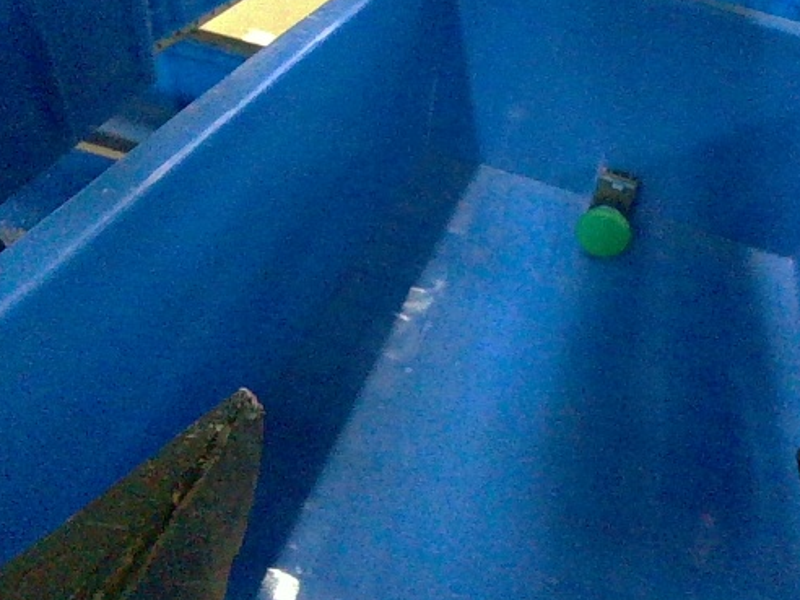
Q1. open gripper how much for the green button?
a) 0.036 m
b) 0.054 m
c) 0.024 m
A1. a

